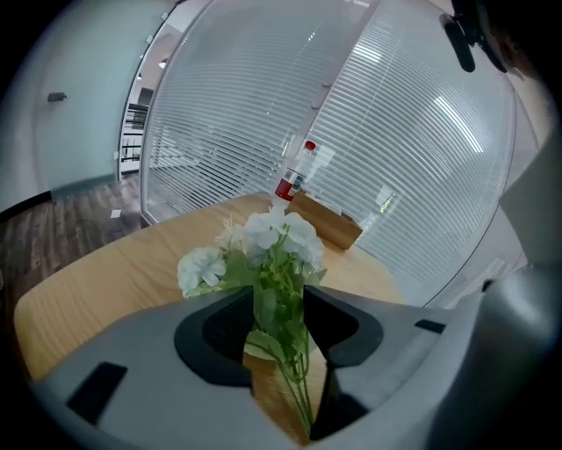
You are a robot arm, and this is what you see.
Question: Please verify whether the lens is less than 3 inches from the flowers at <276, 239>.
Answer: no

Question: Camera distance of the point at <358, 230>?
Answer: 14.0 inches

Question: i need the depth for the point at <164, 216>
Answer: 29.0 inches

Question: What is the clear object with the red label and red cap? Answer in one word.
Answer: Bottle

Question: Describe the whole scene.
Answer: A gripper with dark pads is at a bunch of white artificial-looking flowers with green leaves and stems, over a light wooden table. A clear bottle with a red label and a brown box are further back on the table. Behind them are glass panels with horizontal stripes, and a dark wood-look floor is visible on the left.

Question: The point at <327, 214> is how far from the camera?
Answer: 14.2 inches

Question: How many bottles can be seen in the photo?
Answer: There is one bottle.

